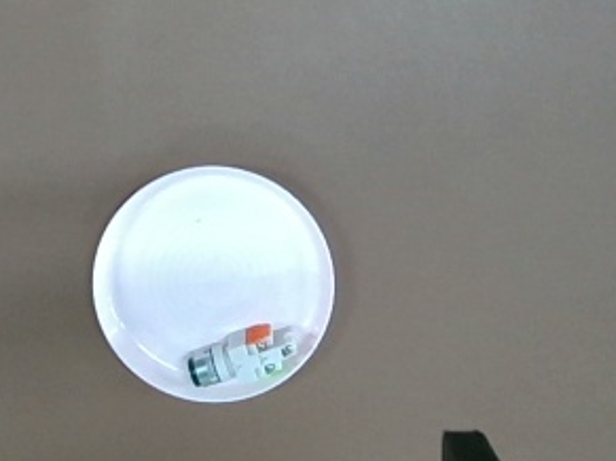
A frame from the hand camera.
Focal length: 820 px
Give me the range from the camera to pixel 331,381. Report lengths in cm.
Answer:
Its depth is about 66.4 cm.
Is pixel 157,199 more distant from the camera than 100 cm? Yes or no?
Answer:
no
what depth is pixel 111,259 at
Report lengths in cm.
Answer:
The camera is 62.4 cm from pixel 111,259.
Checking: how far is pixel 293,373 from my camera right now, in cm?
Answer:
Roughly 65.9 cm from the viewpoint.
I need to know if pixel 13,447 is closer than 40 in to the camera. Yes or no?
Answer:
yes
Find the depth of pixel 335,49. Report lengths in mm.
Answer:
That's 615 mm.
